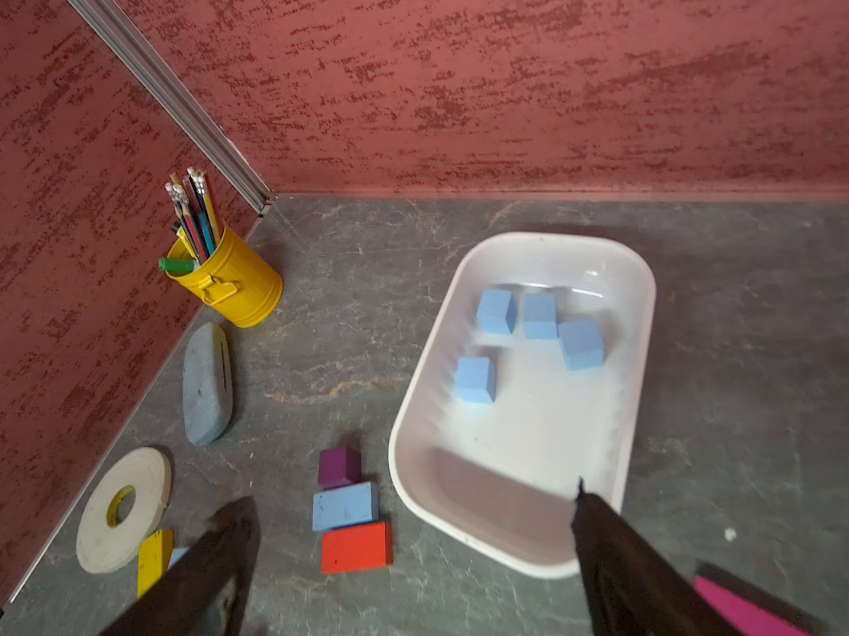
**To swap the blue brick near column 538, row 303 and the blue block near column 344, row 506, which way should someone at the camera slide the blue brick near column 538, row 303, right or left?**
Left

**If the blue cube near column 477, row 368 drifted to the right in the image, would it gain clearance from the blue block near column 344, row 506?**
Yes

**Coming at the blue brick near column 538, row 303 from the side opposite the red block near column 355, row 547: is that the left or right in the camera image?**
Right

